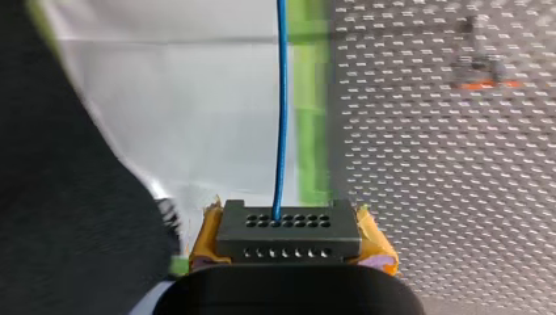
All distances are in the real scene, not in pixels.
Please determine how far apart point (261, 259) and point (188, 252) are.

70.5 cm

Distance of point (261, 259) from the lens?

11.2 cm

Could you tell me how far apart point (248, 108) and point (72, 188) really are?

30.7 cm

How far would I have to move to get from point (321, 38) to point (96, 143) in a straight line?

42.3 cm

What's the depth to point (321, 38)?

45.1 cm

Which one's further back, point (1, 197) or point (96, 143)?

Point (96, 143)

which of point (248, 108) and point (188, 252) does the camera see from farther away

Point (188, 252)

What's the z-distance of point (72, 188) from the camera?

61.2 cm

